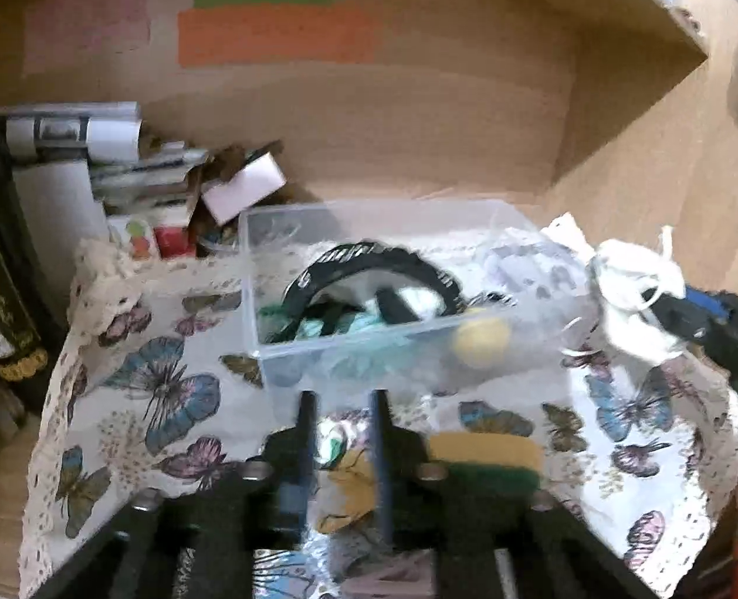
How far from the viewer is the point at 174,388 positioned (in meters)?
0.21

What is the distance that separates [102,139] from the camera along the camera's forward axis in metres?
0.18

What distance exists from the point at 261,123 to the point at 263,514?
36.5 centimetres

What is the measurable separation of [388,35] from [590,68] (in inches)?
12.31

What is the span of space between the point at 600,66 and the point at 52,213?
2.134 feet

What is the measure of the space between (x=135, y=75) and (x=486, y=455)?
422 mm

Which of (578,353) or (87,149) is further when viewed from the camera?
(578,353)

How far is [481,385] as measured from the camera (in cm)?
24.4

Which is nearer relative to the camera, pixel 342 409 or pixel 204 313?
pixel 342 409

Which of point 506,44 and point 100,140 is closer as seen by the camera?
point 100,140

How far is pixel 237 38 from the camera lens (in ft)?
0.88

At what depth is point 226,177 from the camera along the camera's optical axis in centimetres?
28.0

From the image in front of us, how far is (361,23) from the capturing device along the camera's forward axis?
299mm

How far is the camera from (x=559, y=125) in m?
0.45

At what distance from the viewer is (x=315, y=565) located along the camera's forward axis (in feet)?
0.45

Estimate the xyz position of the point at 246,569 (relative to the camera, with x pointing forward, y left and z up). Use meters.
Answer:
(0.047, 0.021, -0.047)

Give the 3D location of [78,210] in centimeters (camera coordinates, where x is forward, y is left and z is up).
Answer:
(19.7, 21.3, 6.9)
